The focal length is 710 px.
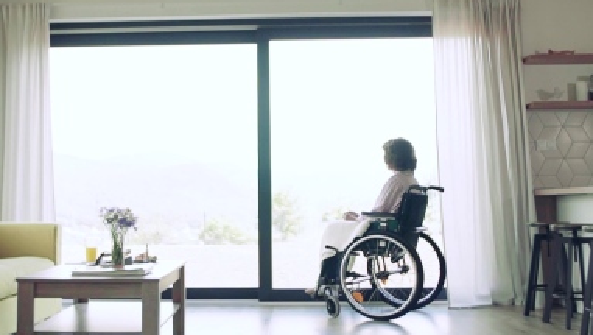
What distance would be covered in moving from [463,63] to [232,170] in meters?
1.98

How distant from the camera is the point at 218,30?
5652 mm

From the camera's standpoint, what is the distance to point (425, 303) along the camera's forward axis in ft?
14.7

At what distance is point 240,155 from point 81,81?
1468 mm

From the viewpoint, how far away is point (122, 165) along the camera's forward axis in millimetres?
5752

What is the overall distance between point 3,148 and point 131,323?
8.49 ft

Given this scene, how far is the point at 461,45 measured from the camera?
5.36m

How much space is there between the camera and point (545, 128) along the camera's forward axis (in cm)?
542

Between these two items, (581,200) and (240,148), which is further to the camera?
(240,148)

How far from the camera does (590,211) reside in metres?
4.64

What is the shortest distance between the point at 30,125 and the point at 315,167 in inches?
87.8

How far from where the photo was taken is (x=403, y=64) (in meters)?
5.72

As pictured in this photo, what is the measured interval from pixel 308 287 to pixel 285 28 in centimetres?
202

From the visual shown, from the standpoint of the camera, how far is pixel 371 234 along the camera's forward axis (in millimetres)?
4516

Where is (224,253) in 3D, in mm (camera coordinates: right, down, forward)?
(-571, 680, 5630)

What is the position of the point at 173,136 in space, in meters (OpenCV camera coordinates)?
(-1.01, -0.26, 5.76)

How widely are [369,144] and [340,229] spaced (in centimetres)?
114

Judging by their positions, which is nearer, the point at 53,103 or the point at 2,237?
the point at 2,237

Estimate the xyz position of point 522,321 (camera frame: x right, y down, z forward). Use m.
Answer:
(1.41, 0.96, 4.52)

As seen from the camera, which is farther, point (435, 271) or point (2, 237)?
point (435, 271)

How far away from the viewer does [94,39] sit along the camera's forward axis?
567cm
